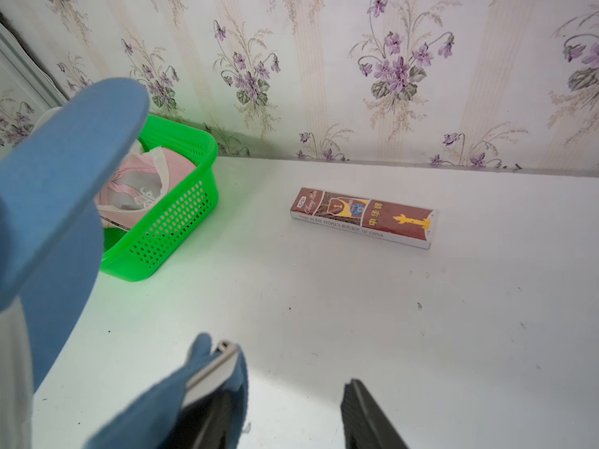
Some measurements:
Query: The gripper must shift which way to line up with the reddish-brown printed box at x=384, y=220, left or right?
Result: right
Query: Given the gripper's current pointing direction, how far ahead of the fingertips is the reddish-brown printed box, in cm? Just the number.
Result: 26.8
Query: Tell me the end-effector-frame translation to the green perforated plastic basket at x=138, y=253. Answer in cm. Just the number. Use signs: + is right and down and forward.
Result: -19.9, 9.4, 26.0
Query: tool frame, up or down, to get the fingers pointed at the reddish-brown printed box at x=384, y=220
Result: down
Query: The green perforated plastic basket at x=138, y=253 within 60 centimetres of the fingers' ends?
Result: Yes
